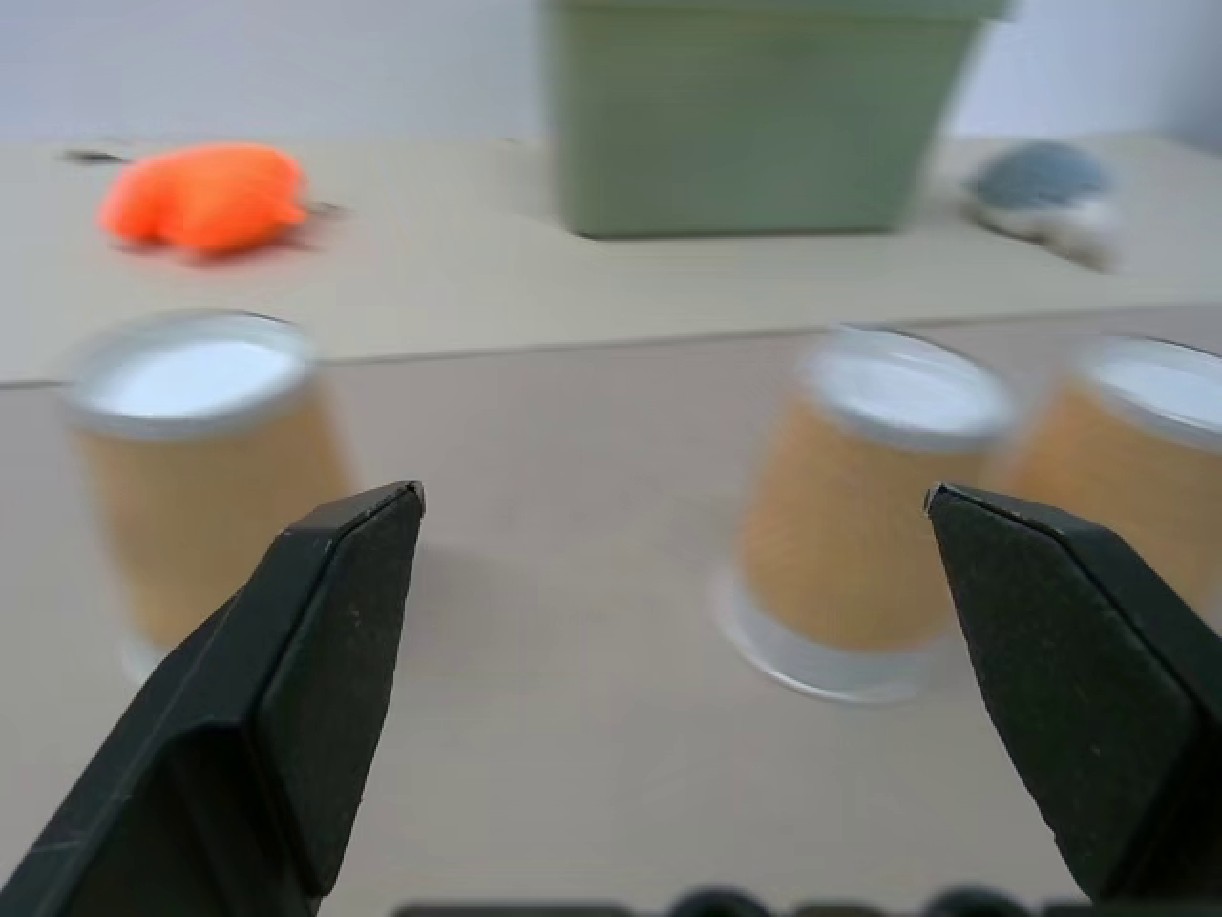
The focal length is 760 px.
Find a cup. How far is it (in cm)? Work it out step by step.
Location: (837, 606)
Opposite edges: (810, 693), (917, 338)
Apparent size = √((917 − 810)² + (693 − 338)²) = 371 px
Physical size ≈ 10.4 cm
Distance = focal length × physical size / apparent size = 760 × 10.4 / 371 = 21.3 cm
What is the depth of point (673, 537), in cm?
26.4
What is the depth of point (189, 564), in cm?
17.5
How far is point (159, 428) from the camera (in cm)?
15.8
